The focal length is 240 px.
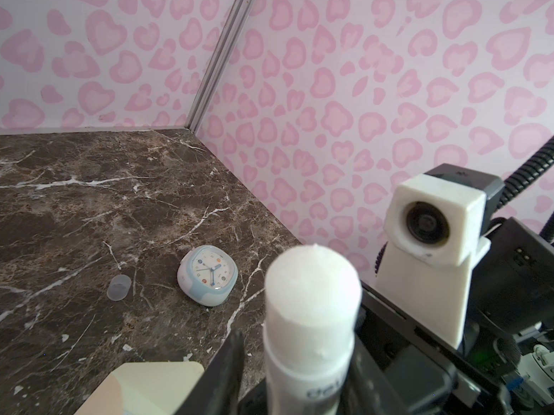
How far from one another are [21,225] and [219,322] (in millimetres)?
312

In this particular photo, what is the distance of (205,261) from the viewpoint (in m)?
0.45

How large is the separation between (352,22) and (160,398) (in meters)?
0.77

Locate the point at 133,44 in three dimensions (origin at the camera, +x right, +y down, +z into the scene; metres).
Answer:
(-0.305, -0.327, 0.528)

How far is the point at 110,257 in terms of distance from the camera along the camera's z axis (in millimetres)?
394

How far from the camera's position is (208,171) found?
690mm

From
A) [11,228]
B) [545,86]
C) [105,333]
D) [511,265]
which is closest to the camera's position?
[511,265]

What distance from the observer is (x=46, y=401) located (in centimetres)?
26.4

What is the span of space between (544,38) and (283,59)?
55.9 centimetres

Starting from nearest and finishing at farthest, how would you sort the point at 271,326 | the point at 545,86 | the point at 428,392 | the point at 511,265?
1. the point at 271,326
2. the point at 428,392
3. the point at 511,265
4. the point at 545,86

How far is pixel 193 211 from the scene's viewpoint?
21.95 inches

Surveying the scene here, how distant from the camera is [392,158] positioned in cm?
61.0

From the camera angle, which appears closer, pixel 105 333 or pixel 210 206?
pixel 105 333

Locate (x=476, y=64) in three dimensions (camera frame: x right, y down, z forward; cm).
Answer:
(43.5, -29.1, 49.1)

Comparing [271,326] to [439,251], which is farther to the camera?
[439,251]

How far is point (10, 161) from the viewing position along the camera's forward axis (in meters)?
0.41

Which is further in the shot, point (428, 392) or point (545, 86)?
point (545, 86)

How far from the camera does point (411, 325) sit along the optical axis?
12.2cm

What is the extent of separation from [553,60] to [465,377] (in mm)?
671

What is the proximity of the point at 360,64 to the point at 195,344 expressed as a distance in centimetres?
66.2

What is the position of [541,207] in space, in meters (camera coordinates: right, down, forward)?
(0.595, 0.001, 0.501)

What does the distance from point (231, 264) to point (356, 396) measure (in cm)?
42.2

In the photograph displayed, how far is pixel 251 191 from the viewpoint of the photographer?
0.74 meters
